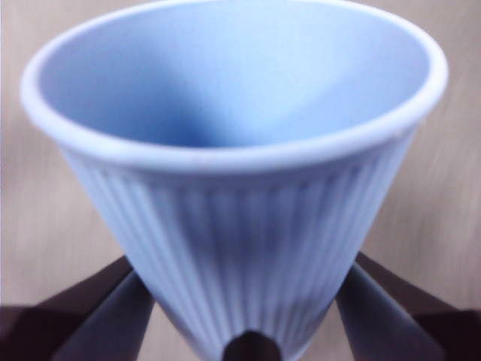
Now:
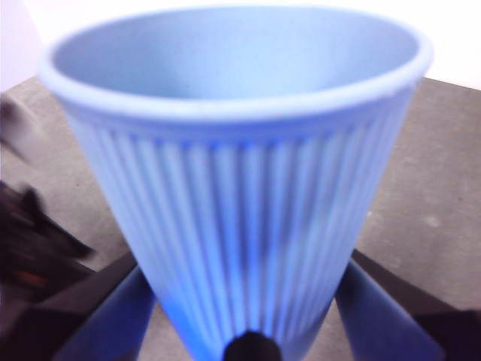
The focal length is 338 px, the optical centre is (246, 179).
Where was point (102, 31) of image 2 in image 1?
moved
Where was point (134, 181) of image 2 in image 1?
moved
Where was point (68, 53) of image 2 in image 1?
moved
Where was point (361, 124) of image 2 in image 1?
moved
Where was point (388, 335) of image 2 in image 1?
on the gripper
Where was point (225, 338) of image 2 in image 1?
moved
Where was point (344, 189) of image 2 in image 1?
moved
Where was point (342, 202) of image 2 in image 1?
moved
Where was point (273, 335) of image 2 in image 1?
moved
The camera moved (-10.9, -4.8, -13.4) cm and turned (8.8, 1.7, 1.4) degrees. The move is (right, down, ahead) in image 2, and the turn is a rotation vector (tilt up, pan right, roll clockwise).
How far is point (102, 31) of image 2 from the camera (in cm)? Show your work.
Same point in image 1: it moved, so can't triangulate
Depth by eye: about 8.2 cm
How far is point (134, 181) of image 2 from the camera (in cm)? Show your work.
Same point in image 1: it moved, so can't triangulate
Depth by eye: about 5.7 cm
